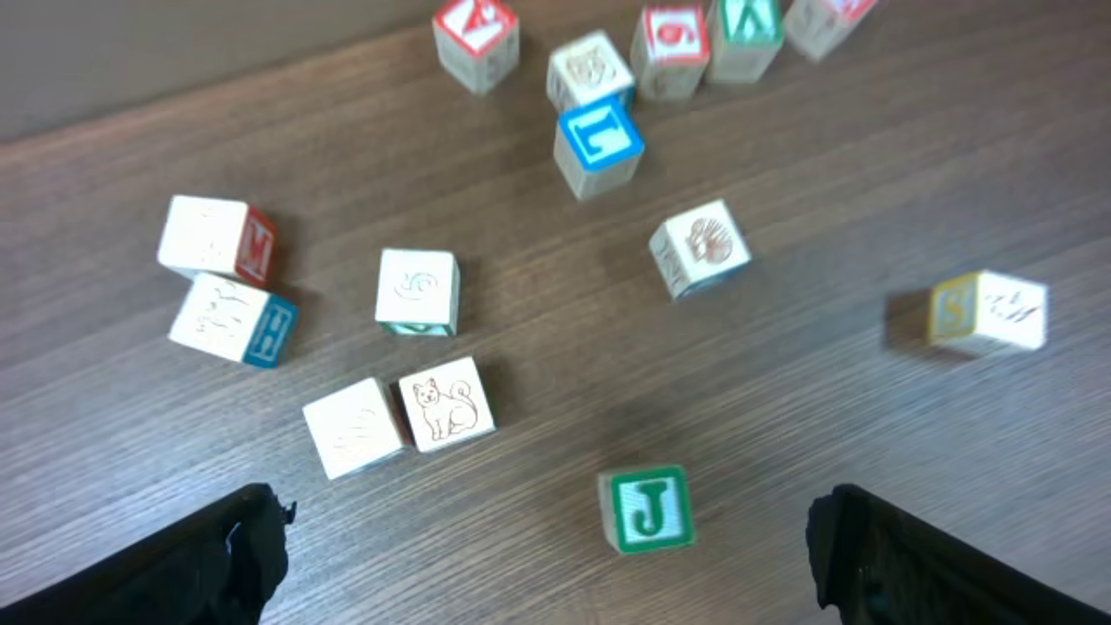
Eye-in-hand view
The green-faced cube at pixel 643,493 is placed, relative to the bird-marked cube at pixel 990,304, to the left in this shot.
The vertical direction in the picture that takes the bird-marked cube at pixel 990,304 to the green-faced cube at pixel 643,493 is down.
